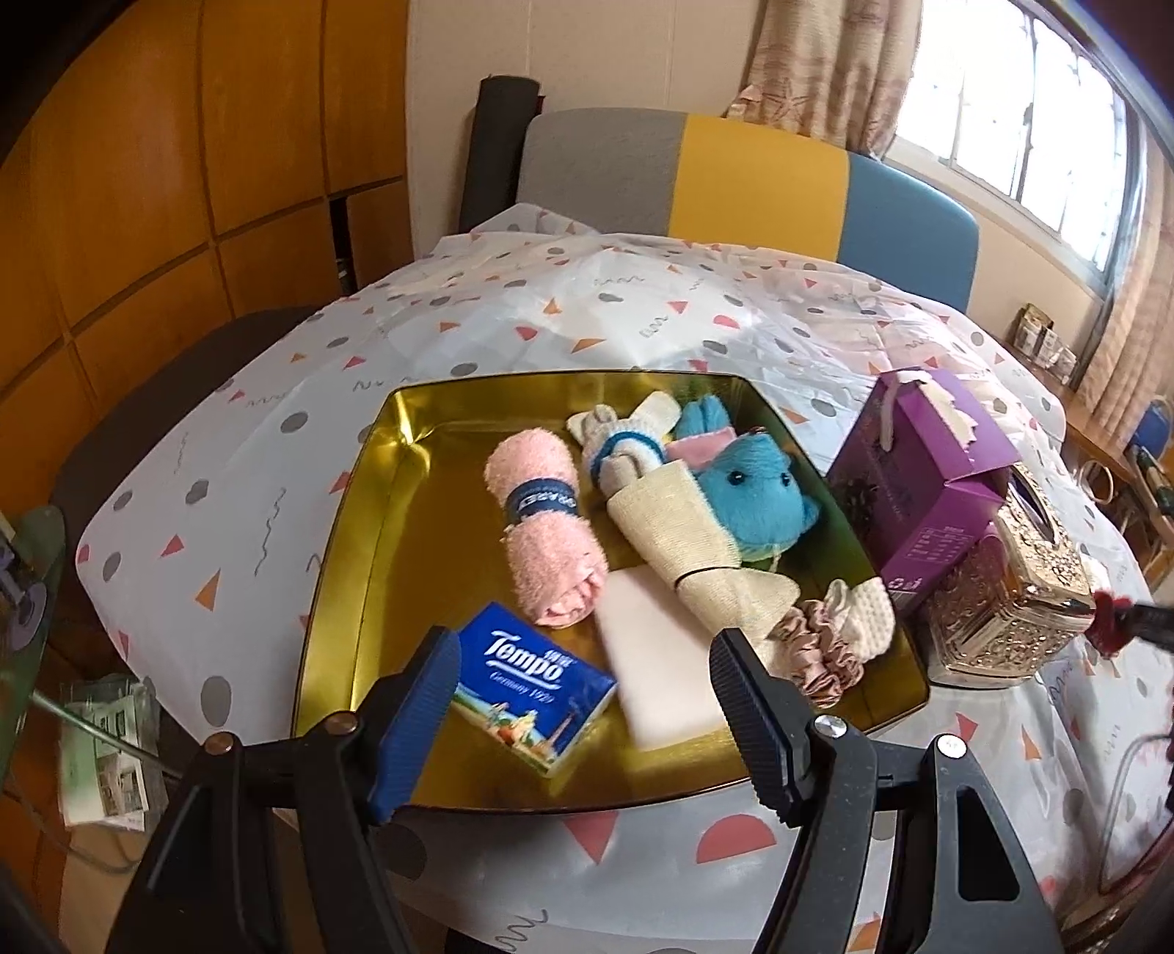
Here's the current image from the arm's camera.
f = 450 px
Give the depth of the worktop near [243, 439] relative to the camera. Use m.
Approximately 0.349 metres.
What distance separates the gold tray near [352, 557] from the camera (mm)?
Roughly 225 millimetres.
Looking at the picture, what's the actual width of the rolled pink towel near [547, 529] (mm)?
Probably around 44 millimetres.
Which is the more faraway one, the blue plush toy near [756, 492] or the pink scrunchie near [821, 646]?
The blue plush toy is deeper.
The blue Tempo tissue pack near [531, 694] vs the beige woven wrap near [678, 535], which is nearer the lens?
It looks like the blue Tempo tissue pack is nearer.
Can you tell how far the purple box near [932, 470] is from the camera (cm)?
Close to 17.3 centimetres.
